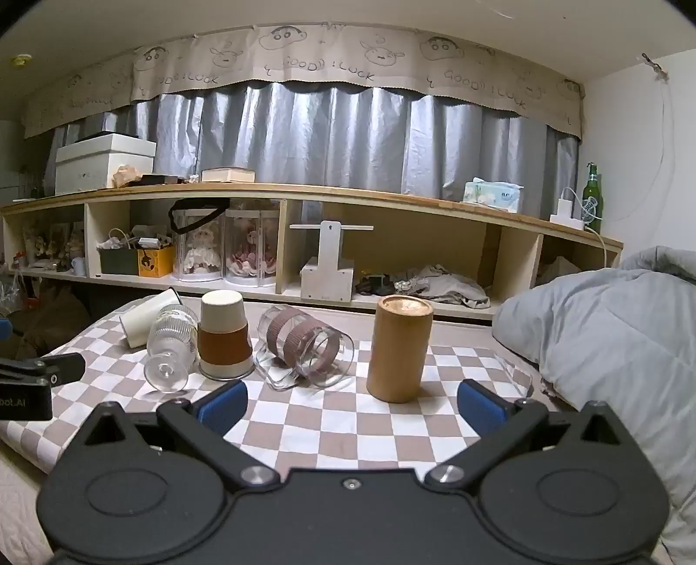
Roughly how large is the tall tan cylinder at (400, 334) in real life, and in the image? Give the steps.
Physical size ≈ 13.5 cm
Opposite edges: (392, 403), (406, 296)
Size in the image = √((406 - 392)² + (403 - 296)²) = 108 px
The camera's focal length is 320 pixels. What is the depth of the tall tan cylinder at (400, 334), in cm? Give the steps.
Distance = focal length × physical size / size in the image = 320 × 13.5 / 108 = 40.0 cm
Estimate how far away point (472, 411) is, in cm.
11.5
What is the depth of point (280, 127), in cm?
98.0
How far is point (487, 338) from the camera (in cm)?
76.4
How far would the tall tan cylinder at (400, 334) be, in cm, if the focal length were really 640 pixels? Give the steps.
Distance = focal length × physical size / size in the image = 640 × 13.5 / 108 = 80.0 cm
